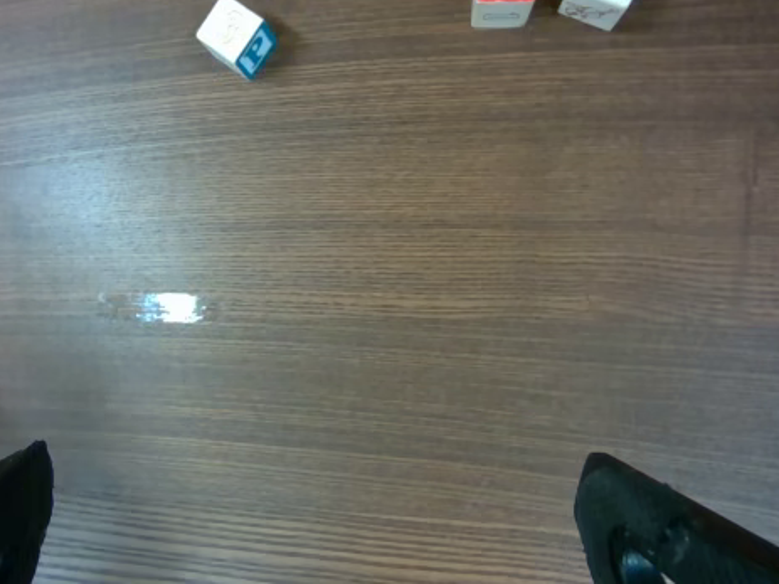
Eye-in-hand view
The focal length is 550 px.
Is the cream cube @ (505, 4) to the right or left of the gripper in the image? right
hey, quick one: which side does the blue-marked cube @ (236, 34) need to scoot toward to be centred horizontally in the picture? right
